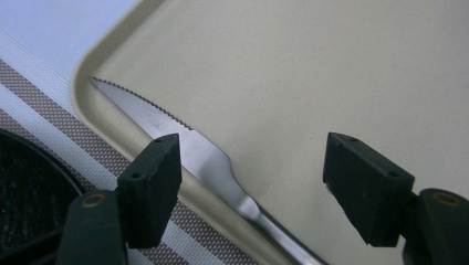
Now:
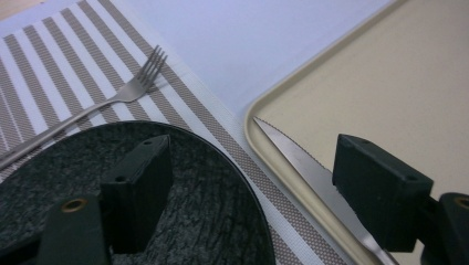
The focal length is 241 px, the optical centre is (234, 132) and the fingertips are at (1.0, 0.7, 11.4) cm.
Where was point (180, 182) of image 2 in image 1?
out of view
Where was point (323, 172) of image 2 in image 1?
[188, 135]
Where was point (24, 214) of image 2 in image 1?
out of view
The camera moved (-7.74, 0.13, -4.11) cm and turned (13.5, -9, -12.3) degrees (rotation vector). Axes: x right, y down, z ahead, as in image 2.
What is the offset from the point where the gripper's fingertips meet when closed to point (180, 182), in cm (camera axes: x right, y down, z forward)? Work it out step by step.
Match in image 1: out of view, so can't triangulate
Depth by eye: about 17.6 cm
Right of the camera = (x - centre x) * depth / focal length = (180 - 234) * 17.6 / 241 = -3.9 cm
Down from the camera = (y - centre y) * depth / focal length = (182 - 132) * 17.6 / 241 = 3.7 cm
From the fingertips = (right, down, depth) - fingertips = (-3.9, 3.7, 17.6) - (1.0, 0.7, 11.4) = (-4.9, 3.0, 6.2) cm
Between the fingers? no
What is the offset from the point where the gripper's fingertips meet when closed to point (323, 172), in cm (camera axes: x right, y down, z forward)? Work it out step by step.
Match in image 1: (188, 135)
Lens distortion: small
With the camera's turn undone = (188, 135) rotated by (-13.5, 9, 12.3) degrees = (220, 186)
Parallax in x = 220 - 323 = -103 px
Pixels from centre = 220 - 234 = -14 px
Depth = (focal length * move right - pixels from centre * move ahead) / parallax = (241 * (-7.74) - (-14) * (-4.11)) / (-103) = (-1865.34 - 57.54) / (-103) = -1922.88 / (-103) = 18.7 cm
Right of the camera = (x - centre x) * depth / focal length = (323 - 234) * 18.7 / 241 = 6.9 cm
Down from the camera = (y - centre y) * depth / focal length = (172 - 132) * 18.7 / 241 = 3.1 cm
From the fingertips = (right, down, depth) - fingertips = (6.9, 3.1, 18.7) - (1.0, 0.7, 11.4) = (5.9, 2.4, 7.3) cm
Between the fingers? no
